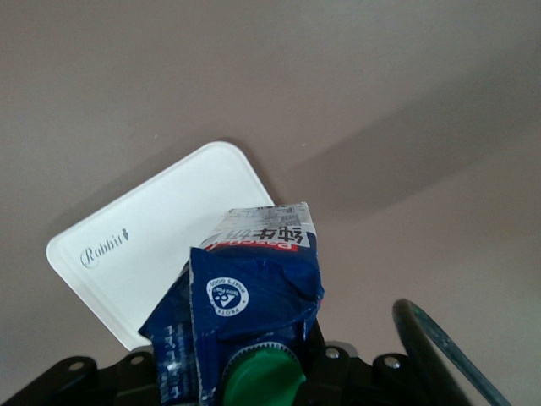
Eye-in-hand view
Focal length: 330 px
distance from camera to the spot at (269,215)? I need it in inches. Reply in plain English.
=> The distance between the lens and the spot at (269,215) is 9.3 inches.
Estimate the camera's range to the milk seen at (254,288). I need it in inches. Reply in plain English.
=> Looking through the camera, the milk seen at (254,288) is about 5.0 inches away.
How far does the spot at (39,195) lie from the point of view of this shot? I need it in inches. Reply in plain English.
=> The spot at (39,195) appears at a camera distance of 16.1 inches.
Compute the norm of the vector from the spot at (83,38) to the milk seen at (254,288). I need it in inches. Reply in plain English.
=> Measured in 3D, the distance from the spot at (83,38) to the milk seen at (254,288) is 14.1 inches.
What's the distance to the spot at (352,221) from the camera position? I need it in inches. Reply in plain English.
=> In camera coordinates, the spot at (352,221) has a depth of 16.1 inches.
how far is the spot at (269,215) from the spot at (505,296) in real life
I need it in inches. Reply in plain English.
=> distance from the spot at (505,296) to the spot at (269,215) is roughly 15.6 inches
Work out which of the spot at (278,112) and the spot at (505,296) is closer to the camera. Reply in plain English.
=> Comparing the spot at (278,112) and the spot at (505,296), the smaller distance from the camera belongs to the spot at (278,112).
